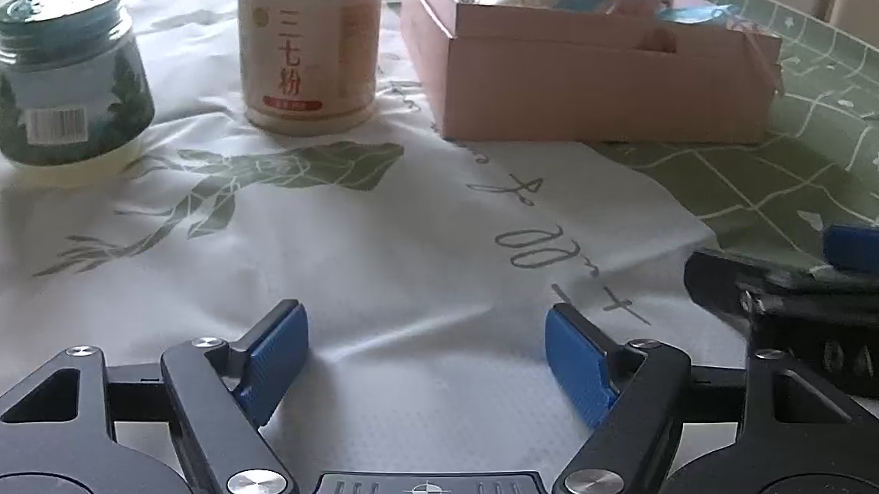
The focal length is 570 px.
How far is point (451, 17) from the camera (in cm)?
25.4
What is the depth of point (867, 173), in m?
0.26
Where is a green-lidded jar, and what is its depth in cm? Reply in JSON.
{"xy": [66, 80], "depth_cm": 20.2}
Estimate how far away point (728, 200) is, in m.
0.23
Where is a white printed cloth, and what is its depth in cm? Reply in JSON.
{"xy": [346, 272], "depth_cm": 18.1}
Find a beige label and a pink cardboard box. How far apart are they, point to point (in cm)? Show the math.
Beige label: at (311, 23), depth ≈ 24.9 cm
Pink cardboard box: at (577, 89), depth ≈ 26.8 cm
Offset in the image plane ≈ 12.8 cm
Depth offset = 26.8 − 24.9 = 1.9 cm
Total distance = √(offset in the image plane² + depth offset²) = √(12.8² + 1.9²) = 12.9 cm
